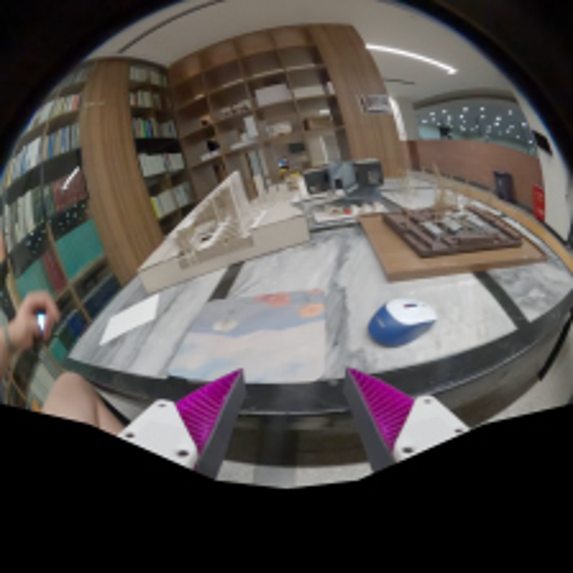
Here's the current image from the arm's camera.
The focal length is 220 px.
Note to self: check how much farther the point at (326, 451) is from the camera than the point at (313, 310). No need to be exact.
Estimated 0.12 metres.

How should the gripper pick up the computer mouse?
Gently, by its sides

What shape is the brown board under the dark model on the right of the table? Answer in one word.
Rectangular

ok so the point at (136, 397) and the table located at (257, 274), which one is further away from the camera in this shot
I think the table located at (257, 274).

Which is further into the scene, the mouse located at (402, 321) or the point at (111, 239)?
The point at (111, 239) is further away.

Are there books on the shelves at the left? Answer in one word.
Yes

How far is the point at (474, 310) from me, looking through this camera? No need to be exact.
About 0.27 metres.

